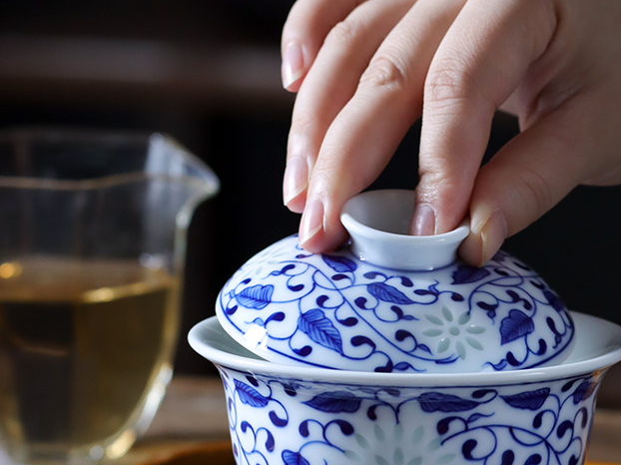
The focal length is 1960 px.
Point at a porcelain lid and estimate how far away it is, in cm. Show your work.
Position in the image: (392, 300)
Edge pixels: (222, 288), (567, 313)
Span in pixels = sqrt((567 - 222)^2 + (313 - 288)^2) = 346 px
Real span ≈ 7.9 cm
Distance from the camera = focal length * real span / span in pixels = 1960 * 7.9 / 346 = 44.8 cm
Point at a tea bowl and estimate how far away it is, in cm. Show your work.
Position in the image: (410, 448)
Edge pixels: (235, 452), (587, 441)
Span in pixels = sqrt((587 - 235)^2 + (452 - 441)^2) = 352 px
Real span ≈ 7.9 cm
Distance from the camera = focal length * real span / span in pixels = 1960 * 7.9 / 352 = 44.0 cm
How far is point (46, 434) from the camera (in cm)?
66.1
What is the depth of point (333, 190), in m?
0.47
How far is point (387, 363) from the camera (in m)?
0.43
